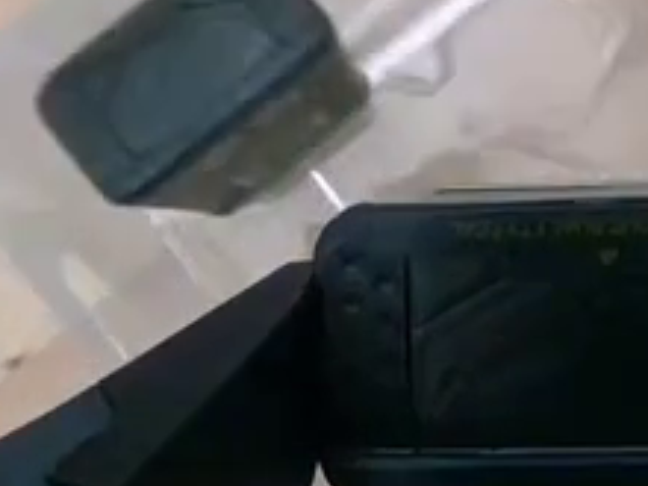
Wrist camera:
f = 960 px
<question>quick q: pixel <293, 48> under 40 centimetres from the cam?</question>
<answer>Yes.</answer>
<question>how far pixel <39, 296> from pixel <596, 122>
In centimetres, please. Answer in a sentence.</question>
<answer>Pixel <39, 296> and pixel <596, 122> sit about 16.6 centimetres from each other.</answer>
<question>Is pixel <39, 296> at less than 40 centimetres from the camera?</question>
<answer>Yes.</answer>
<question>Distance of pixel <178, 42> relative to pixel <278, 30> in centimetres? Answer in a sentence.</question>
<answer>The 3D distance between pixel <278, 30> and pixel <178, 42> comes to 2.0 centimetres.</answer>
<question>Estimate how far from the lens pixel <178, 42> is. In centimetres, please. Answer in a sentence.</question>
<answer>In camera coordinates, pixel <178, 42> has a depth of 19.4 centimetres.</answer>
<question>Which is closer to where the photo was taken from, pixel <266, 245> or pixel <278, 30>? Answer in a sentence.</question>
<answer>Of pixel <266, 245> and pixel <278, 30>, nearest the camera position is pixel <278, 30>.</answer>
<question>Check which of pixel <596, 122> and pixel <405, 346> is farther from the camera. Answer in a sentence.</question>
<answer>Of pixel <596, 122> and pixel <405, 346>, the camera is farther from pixel <596, 122>.</answer>
